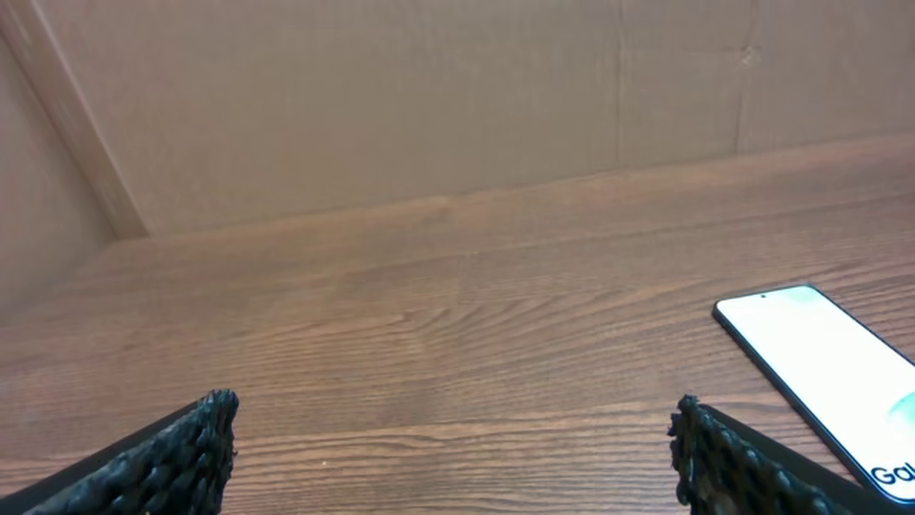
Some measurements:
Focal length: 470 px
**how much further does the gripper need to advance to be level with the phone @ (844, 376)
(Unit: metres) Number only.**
0.140

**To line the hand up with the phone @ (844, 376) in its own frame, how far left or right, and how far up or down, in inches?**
8.9 right, 4.2 down

